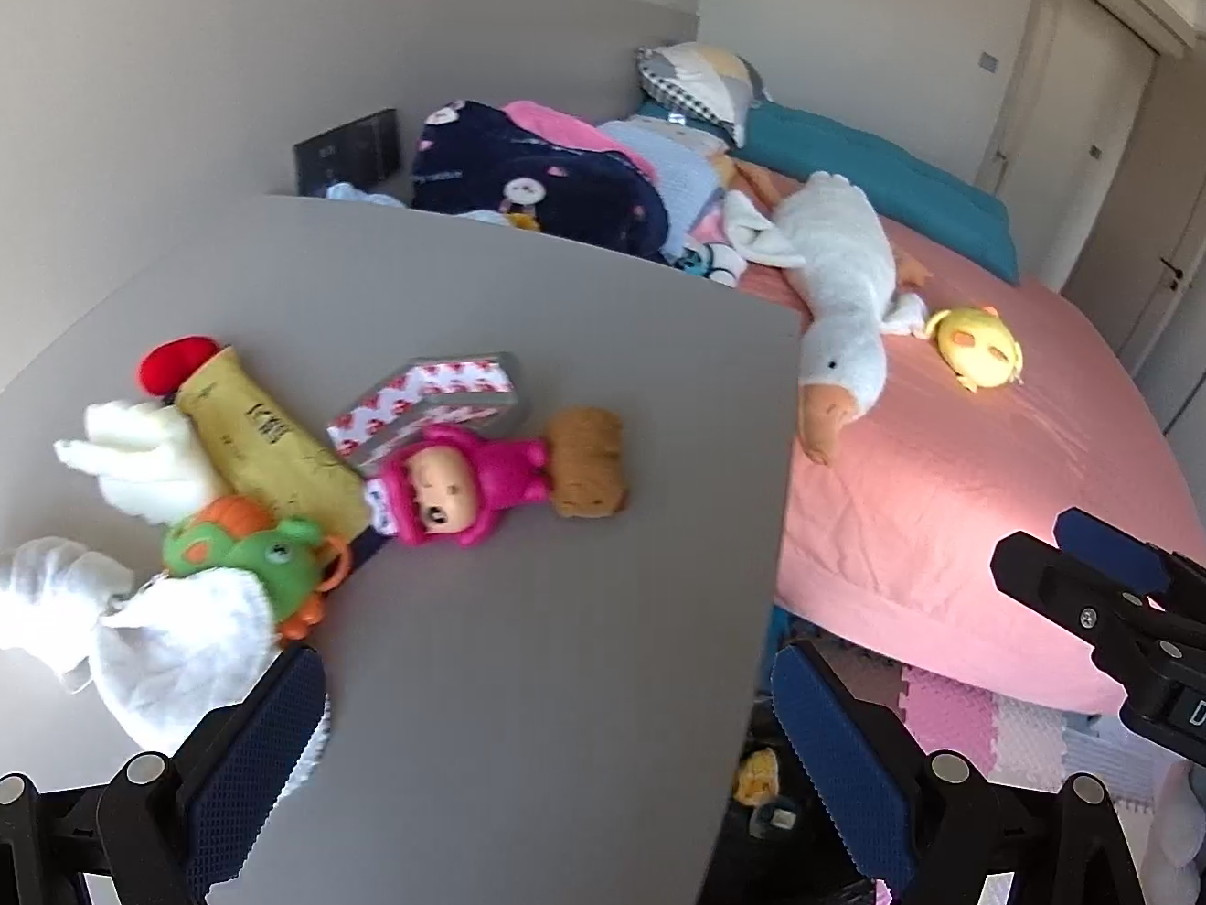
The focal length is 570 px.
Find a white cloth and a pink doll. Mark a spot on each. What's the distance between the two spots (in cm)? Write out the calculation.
White cloth: at (150, 466), depth ≈ 16.9 cm
Pink doll: at (450, 482), depth ≈ 18.7 cm
Difference in the image plane ≈ 11.3 cm
Depth difference = 18.7 - 16.9 = 1.8 cm
Total distance = √(difference in the image plane² + depth difference²) = √(11.3² + 1.8²) = 11.4 cm
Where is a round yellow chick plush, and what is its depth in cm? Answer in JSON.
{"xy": [978, 346], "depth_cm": 80.4}
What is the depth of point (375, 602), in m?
0.196
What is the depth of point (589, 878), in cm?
14.4
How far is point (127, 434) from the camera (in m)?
0.178
